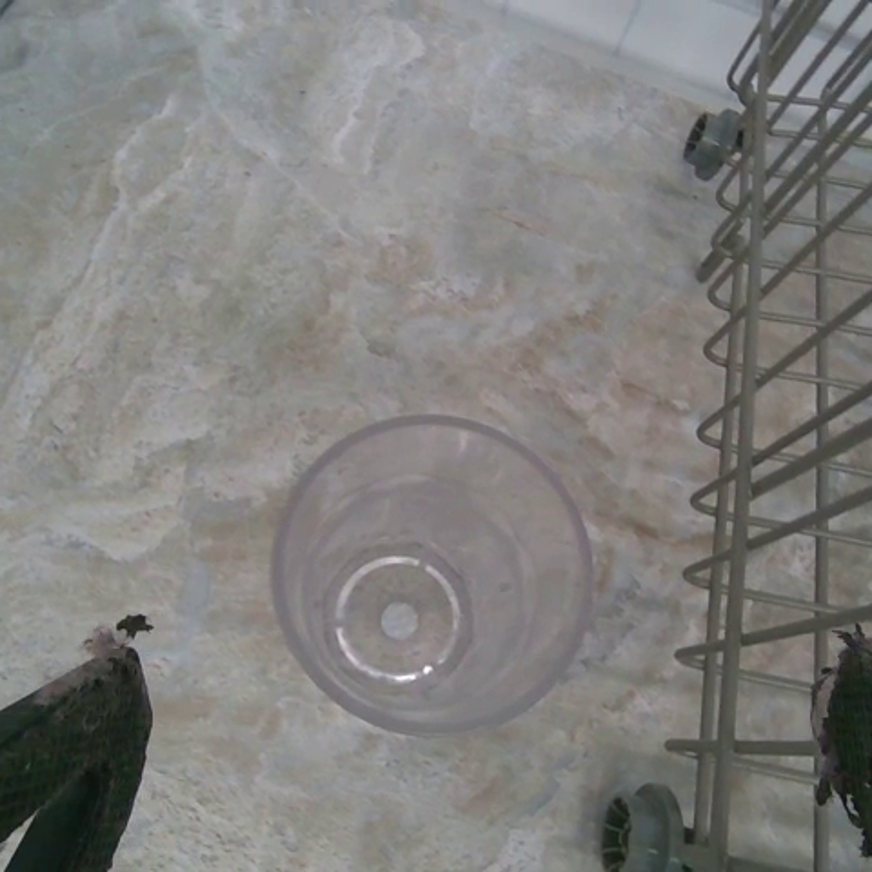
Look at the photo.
Fingertips: closer than 850 millimeters to the rack wheel at (714, 137)? Return JSON.
=> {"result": true}
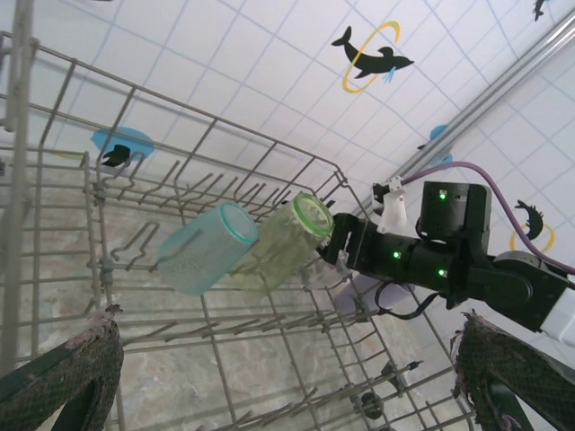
Fingertips: closer than 210 millimeters to the lime cup at (287, 238)? Return JSON.
=> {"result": false}
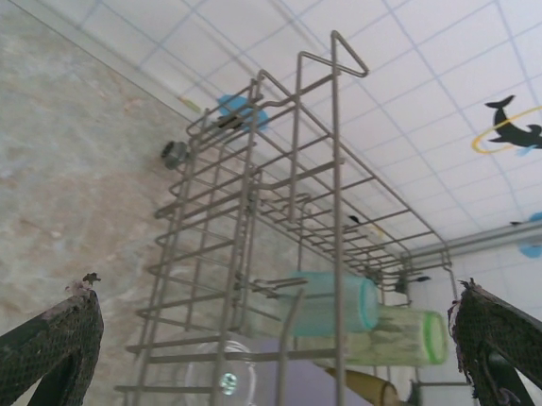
Fingertips: closer than 700 millimeters to the teal cup at (328, 305)? Return JSON.
=> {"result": true}
